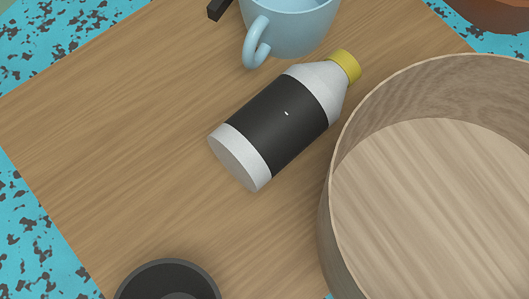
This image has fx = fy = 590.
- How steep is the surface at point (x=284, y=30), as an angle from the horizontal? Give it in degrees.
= 86
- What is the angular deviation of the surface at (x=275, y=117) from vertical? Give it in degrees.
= 84
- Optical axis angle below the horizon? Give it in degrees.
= 69
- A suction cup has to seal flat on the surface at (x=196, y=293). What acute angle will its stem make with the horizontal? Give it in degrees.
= 18
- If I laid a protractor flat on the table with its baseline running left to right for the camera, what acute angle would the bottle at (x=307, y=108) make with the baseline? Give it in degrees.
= 43
